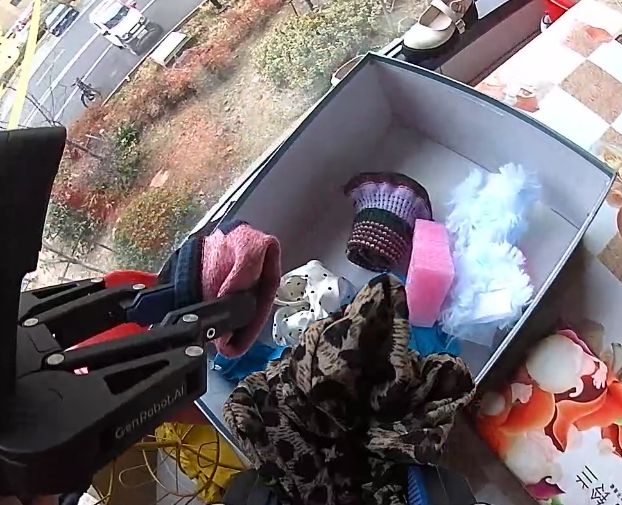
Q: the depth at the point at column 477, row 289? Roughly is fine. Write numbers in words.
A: Twenty-three centimetres
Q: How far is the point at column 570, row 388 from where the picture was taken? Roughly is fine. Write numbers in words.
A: Nineteen centimetres
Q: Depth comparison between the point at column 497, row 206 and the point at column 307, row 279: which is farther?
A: The point at column 307, row 279
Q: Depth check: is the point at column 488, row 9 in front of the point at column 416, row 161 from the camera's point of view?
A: No
